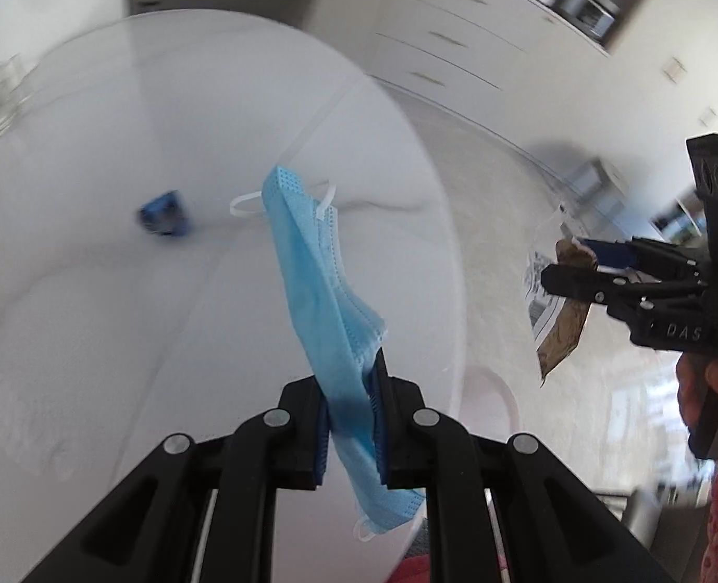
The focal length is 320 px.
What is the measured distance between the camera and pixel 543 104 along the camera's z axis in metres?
1.432

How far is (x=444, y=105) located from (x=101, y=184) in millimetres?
1971

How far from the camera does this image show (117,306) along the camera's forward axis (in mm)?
222

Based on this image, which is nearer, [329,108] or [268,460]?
[268,460]

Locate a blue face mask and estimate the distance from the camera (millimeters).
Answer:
[321,297], 93 millimeters

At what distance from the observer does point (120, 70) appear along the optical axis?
332 mm

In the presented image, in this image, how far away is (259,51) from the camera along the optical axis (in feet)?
1.344

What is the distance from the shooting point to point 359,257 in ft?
0.986

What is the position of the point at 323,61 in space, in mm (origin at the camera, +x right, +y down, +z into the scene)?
(-57, -382, 431)

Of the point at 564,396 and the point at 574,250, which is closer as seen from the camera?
the point at 574,250

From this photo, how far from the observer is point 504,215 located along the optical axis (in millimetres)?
1499

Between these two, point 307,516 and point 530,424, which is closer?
point 307,516

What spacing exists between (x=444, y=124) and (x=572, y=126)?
83.9cm

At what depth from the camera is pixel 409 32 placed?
4.404 ft

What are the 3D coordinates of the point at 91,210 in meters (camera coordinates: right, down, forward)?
(-0.282, -0.083, 0.244)

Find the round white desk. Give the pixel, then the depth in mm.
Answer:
(94, 308), 215 mm

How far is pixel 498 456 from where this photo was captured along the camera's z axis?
67 millimetres

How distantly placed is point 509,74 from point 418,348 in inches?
73.03

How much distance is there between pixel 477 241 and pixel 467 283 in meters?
0.235
